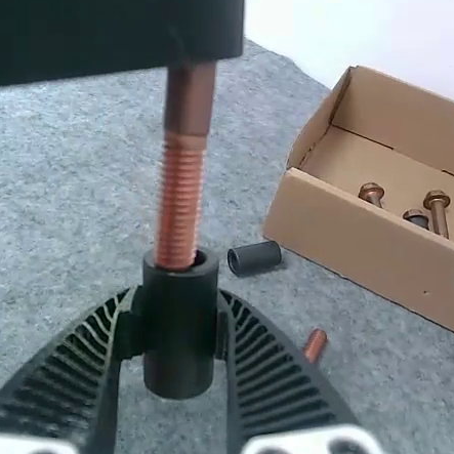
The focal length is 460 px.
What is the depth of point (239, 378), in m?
0.094
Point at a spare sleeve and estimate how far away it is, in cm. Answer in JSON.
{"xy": [254, 257], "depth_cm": 31.9}
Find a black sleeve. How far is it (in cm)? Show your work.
Pixel: (179, 330)
Opposite edges: (130, 321), (216, 326)
Apparent size = sqrt((216 - 130)**2 + (326 - 321)**2) = 86 px
True size ~ 2.2 cm
Distance from the camera = focal length * true size / apparent size = 460 * 2.2 / 86 = 11.8 cm
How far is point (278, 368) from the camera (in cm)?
9.6
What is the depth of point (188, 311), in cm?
11.0
